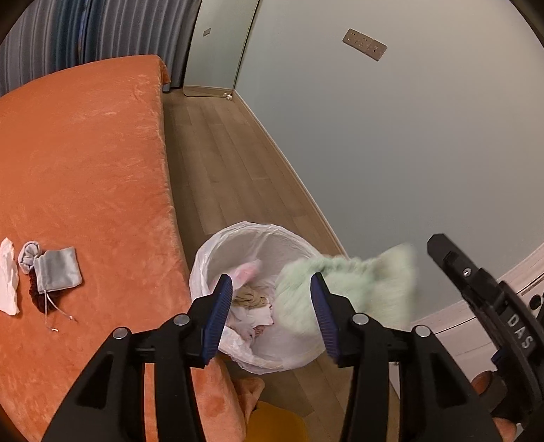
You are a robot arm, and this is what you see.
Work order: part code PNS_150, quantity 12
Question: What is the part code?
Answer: PNS_150

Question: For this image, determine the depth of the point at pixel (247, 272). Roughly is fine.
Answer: approximately 423 mm

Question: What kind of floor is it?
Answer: Wood-look planks

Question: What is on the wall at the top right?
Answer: It is a metallic wall plate that looks like a switch or socket panel.

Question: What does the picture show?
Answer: A black gripper is over a white bin with a blurry pale green item near its jaws, beside a large orange-covered surface in a room with a wood-look floor.

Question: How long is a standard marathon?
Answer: About 42.2 km

